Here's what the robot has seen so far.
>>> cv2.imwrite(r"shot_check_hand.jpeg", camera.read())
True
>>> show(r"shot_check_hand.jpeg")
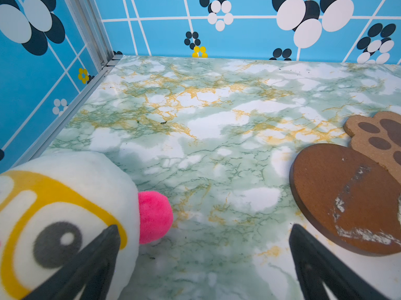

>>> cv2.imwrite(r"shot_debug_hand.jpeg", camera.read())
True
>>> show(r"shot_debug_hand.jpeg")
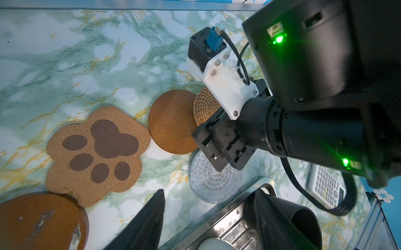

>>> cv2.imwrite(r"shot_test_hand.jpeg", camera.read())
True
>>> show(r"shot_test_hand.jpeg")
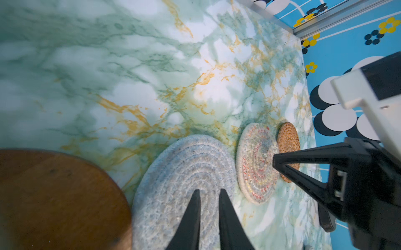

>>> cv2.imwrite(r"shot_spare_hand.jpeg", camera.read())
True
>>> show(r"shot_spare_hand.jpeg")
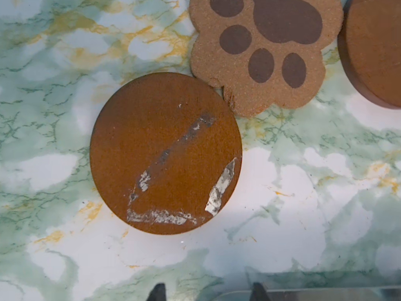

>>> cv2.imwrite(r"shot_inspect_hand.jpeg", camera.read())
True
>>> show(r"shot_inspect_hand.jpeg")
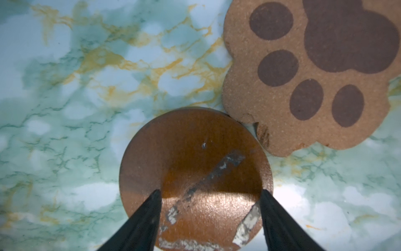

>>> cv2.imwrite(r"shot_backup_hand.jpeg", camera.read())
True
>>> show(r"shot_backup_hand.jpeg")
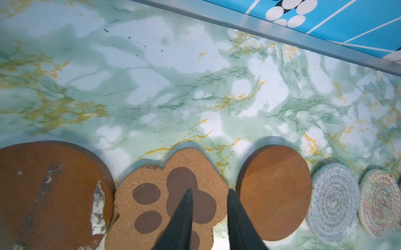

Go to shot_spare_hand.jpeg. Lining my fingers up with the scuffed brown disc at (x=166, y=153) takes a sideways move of 1 inch to the left.
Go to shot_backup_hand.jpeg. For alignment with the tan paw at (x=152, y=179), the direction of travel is left.
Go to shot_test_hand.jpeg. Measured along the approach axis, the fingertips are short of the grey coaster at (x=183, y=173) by 1 inch.
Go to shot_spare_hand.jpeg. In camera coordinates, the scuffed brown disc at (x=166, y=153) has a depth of 8 inches.
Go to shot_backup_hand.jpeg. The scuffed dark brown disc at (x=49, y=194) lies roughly 5 inches from the fingertips.
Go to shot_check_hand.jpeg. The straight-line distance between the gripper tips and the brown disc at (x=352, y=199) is 7 inches.
